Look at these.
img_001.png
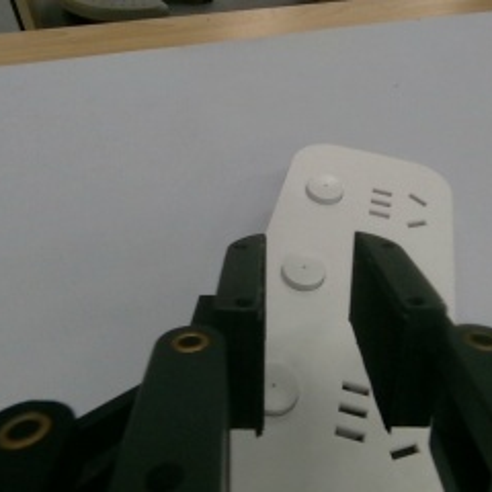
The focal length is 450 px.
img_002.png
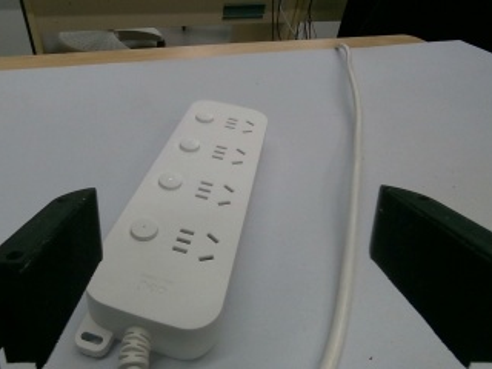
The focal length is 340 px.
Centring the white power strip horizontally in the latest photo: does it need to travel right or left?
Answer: right
